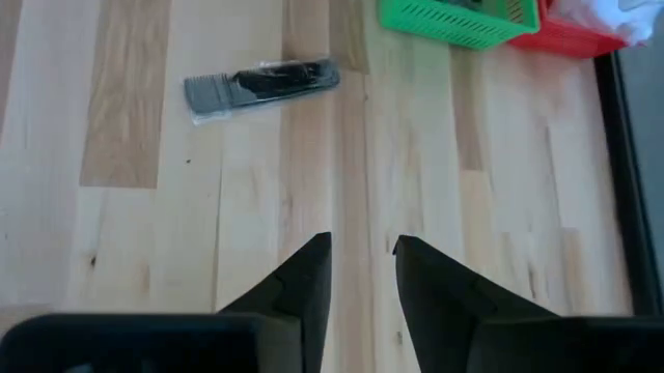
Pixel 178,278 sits 0.232 m from the camera.
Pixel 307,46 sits 0.295 m from the camera.
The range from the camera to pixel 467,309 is 0.061 m.
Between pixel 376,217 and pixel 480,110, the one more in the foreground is pixel 376,217.
